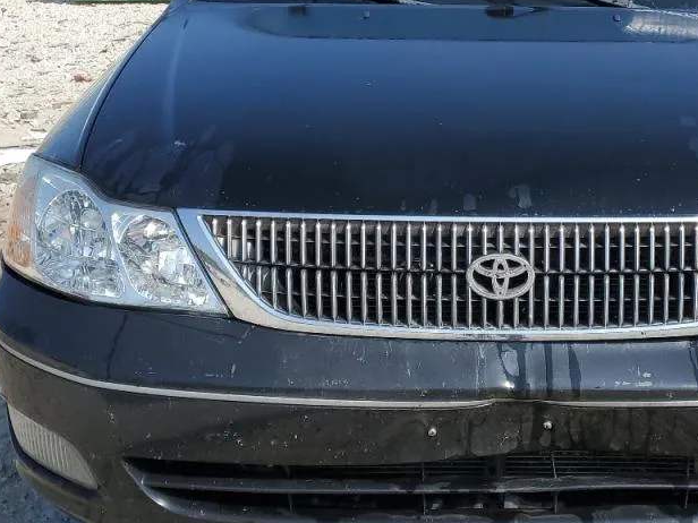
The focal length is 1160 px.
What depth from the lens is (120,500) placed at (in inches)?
86.5

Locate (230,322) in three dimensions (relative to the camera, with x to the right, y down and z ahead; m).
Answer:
(-0.21, 0.11, 2.09)

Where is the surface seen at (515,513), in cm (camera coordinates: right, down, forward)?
(30, 45, 208)

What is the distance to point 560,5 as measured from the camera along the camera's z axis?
119 inches

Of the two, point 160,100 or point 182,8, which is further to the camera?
point 182,8

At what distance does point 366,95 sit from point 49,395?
85 cm

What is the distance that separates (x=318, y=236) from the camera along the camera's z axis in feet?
6.74

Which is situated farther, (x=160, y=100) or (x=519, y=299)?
(x=160, y=100)

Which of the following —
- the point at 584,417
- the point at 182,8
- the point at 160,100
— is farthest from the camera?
the point at 182,8

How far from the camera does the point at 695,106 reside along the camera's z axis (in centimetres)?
228

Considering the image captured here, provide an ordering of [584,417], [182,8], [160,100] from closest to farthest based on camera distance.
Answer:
[584,417]
[160,100]
[182,8]

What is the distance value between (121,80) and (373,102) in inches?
24.5

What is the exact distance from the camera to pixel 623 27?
9.21ft

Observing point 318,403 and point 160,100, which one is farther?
point 160,100

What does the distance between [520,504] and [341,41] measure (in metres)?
1.20

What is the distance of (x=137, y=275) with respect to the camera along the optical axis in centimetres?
216

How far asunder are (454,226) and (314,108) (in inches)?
19.1

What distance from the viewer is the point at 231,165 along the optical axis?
2182 millimetres

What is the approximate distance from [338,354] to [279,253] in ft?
0.70

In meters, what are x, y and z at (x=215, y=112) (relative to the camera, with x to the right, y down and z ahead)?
(-0.27, -0.30, 2.36)

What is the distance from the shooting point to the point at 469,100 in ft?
7.66

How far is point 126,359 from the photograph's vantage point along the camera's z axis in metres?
2.09

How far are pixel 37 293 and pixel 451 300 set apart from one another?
80cm
